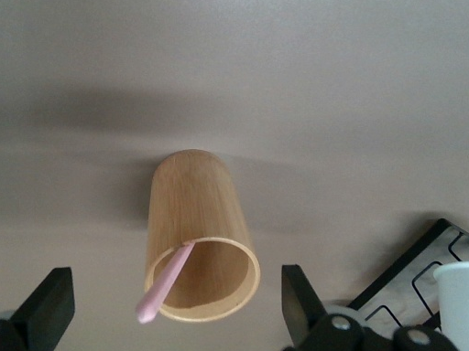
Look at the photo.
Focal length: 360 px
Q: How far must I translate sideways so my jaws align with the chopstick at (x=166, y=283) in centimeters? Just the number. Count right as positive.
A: -0.6
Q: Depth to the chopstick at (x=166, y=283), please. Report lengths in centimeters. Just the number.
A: 16.8
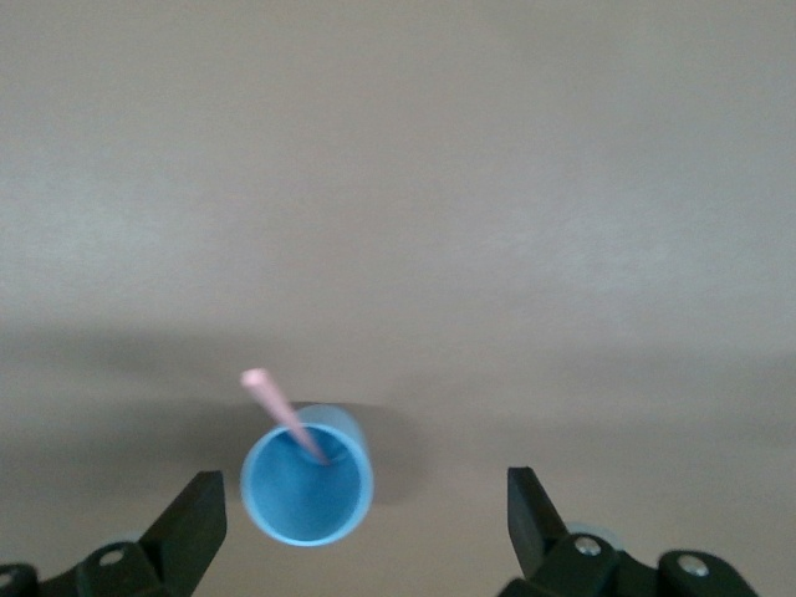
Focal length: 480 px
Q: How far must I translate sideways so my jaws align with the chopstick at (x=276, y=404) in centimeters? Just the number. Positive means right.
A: -5.9
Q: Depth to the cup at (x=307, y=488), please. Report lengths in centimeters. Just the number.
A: 37.1
